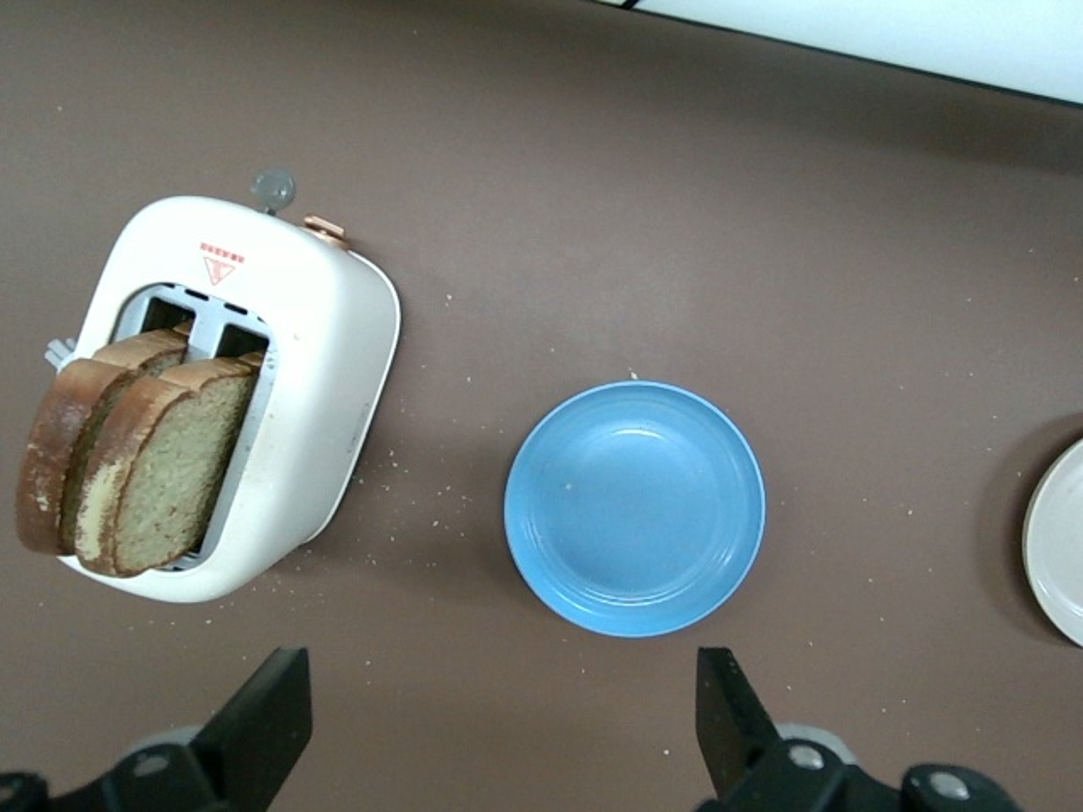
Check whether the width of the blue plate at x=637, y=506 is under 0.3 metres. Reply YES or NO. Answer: YES
